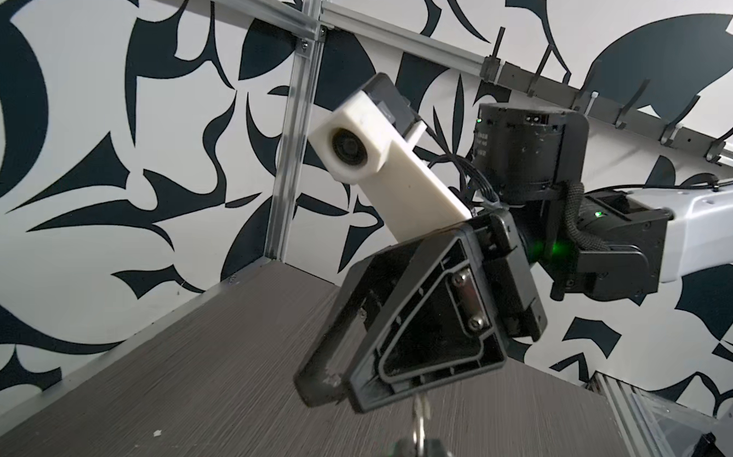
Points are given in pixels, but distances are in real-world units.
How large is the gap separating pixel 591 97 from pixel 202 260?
676 mm

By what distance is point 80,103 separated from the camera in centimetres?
40.2

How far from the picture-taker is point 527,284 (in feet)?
0.546

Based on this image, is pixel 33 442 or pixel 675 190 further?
pixel 33 442

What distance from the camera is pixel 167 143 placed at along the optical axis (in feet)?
1.675

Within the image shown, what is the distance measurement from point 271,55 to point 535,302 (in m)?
0.602

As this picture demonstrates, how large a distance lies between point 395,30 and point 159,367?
0.586 metres

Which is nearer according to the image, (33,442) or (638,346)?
(33,442)

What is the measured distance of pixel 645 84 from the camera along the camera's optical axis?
53.6 cm

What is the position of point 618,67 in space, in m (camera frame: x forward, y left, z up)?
(0.552, -0.400, 0.239)

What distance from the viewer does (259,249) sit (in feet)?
2.589

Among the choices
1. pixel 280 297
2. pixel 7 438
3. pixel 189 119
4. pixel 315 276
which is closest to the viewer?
pixel 7 438

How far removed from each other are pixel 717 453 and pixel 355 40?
0.766 m

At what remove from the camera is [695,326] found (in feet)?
2.032

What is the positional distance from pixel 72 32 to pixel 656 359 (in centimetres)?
97.4

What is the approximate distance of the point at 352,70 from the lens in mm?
699

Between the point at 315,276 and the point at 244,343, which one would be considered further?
the point at 315,276

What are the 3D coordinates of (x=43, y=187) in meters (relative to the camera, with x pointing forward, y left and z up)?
(0.394, 0.301, 0.034)

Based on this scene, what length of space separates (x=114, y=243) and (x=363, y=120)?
433 mm

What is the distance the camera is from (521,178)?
0.733 ft

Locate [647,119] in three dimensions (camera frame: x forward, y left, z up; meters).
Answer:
(0.544, -0.449, 0.163)

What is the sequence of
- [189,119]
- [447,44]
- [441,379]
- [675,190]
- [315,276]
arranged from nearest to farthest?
[441,379] < [675,190] < [189,119] < [447,44] < [315,276]

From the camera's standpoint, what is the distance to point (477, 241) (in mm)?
174
